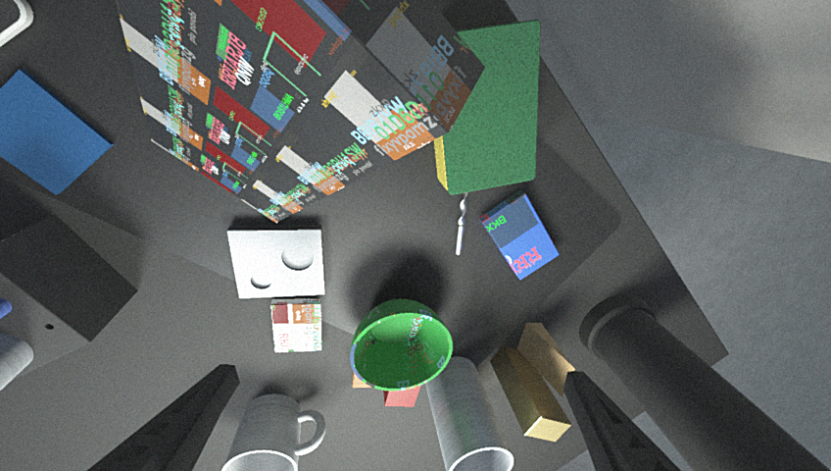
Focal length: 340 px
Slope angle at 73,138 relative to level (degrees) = 0
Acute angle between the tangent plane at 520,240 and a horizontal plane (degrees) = 0
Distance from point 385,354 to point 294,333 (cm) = 9.9
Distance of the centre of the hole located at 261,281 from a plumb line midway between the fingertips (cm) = 14.7
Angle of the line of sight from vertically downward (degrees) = 28
